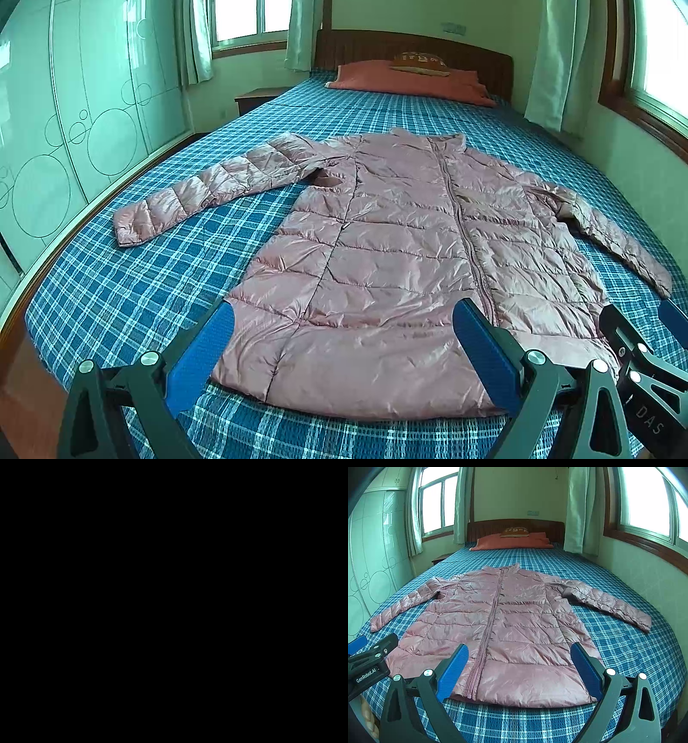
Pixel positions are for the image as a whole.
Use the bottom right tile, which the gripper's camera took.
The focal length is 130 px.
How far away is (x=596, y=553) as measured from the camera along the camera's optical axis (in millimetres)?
907

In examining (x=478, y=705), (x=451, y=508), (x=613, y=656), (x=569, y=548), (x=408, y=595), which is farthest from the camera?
(x=451, y=508)

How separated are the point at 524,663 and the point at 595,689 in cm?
16.8

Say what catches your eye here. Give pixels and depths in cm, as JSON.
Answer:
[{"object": "headboard", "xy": [515, 523], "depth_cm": 150.5}, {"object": "orange pillow", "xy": [514, 541], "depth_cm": 132.1}]

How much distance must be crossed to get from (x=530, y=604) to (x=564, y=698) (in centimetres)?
27.7

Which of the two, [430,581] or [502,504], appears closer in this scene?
[430,581]

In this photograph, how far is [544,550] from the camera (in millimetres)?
1207

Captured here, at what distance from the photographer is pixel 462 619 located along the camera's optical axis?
0.319 metres

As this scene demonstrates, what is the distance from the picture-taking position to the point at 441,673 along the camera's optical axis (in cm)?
6.7

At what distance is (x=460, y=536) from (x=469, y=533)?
0.533 ft

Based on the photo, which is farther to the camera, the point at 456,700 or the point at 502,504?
the point at 502,504

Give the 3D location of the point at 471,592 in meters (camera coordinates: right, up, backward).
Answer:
(-0.172, 0.054, -0.436)

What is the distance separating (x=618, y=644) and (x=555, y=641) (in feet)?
0.635

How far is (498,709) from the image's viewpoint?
0.531ft

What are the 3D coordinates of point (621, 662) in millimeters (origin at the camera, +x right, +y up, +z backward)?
(249, -133, -220)

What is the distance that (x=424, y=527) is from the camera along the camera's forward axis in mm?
1408

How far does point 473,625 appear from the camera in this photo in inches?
11.95

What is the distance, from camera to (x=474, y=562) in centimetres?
87.9
